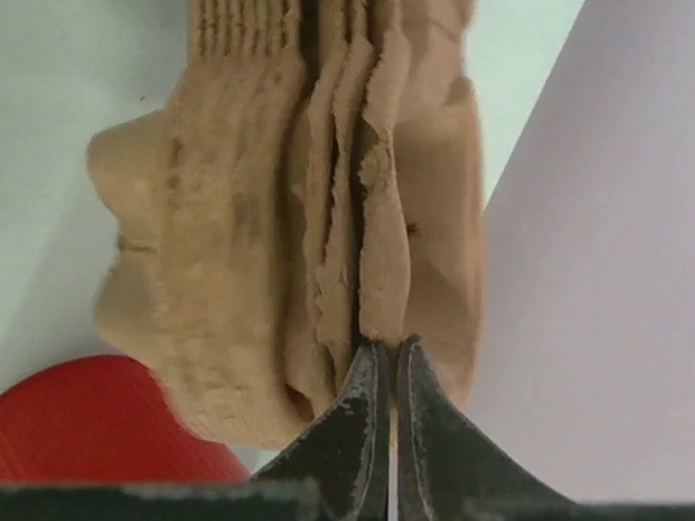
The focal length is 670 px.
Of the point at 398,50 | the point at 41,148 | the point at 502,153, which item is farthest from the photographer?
the point at 502,153

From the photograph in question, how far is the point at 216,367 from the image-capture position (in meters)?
0.153

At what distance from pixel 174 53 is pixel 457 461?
21.5cm

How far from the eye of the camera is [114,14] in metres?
0.234

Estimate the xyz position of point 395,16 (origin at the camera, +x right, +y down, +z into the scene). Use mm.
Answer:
(10, -49, 136)

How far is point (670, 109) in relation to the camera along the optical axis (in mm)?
438

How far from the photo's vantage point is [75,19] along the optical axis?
22.7cm

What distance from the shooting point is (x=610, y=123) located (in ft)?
1.527

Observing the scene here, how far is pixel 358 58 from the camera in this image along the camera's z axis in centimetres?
13.6

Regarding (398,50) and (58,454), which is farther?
(58,454)

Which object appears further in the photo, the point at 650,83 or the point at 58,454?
the point at 650,83

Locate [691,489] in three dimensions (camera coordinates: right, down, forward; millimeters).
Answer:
(225, 150, 417)

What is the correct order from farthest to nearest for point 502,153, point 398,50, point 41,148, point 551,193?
point 551,193, point 502,153, point 41,148, point 398,50

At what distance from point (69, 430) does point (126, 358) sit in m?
0.046

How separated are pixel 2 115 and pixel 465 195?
0.158 m

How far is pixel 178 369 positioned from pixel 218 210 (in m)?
0.040

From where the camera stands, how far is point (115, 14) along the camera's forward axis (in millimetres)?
235

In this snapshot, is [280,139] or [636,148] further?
[636,148]

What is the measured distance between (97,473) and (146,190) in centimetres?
13.3

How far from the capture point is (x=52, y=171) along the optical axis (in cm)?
24.6

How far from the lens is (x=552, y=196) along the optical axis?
1.610 feet

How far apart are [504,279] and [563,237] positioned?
5.7cm

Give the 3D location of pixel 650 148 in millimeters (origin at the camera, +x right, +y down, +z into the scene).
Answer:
(208, -77, 446)
